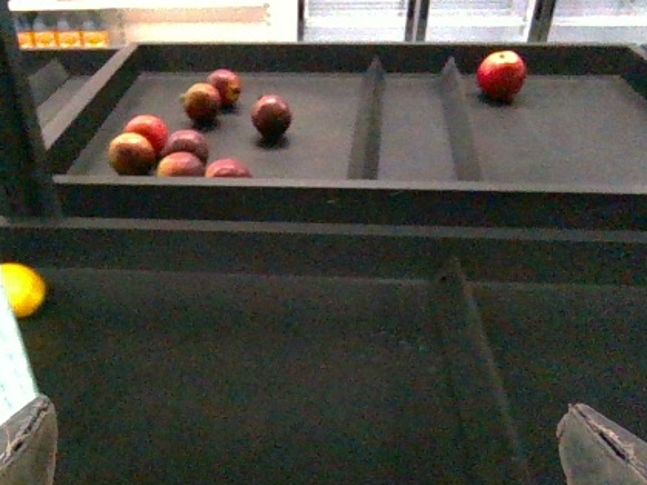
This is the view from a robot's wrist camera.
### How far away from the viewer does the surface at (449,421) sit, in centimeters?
61.2

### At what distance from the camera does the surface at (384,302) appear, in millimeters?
783

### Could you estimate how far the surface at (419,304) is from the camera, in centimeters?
78.0

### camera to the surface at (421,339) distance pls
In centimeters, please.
72.4

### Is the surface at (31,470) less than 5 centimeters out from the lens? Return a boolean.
false

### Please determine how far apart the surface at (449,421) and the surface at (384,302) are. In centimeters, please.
20.4

